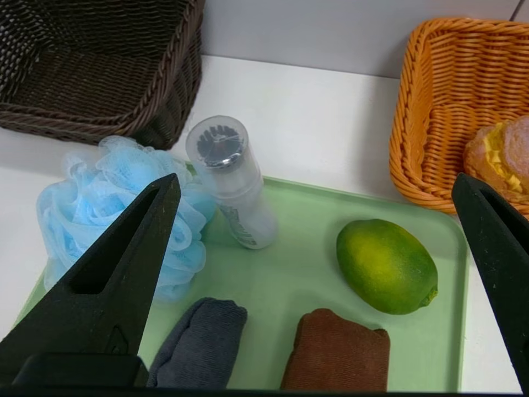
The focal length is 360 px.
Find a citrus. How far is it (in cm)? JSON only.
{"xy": [386, 266], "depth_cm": 26.4}
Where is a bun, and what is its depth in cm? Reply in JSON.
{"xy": [518, 156], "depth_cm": 28.3}
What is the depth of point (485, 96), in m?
0.367
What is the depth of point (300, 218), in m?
0.360
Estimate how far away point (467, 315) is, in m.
0.310
